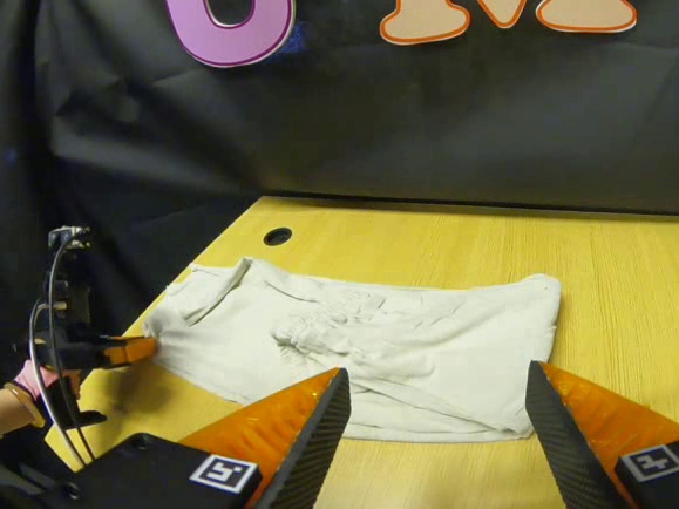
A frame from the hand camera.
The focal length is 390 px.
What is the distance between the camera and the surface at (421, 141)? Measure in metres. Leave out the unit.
0.549
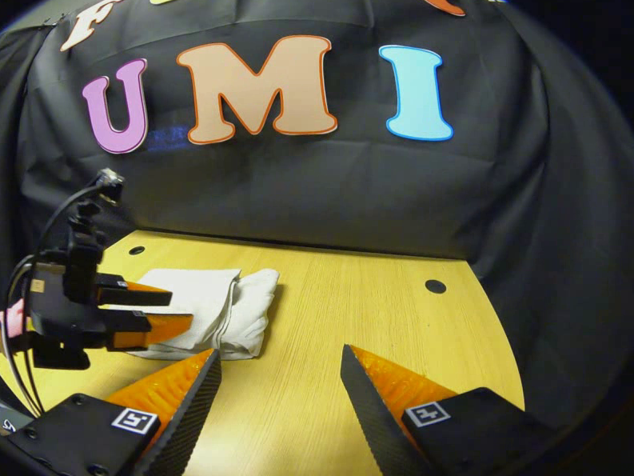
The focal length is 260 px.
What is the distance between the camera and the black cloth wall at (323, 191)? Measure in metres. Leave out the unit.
0.611
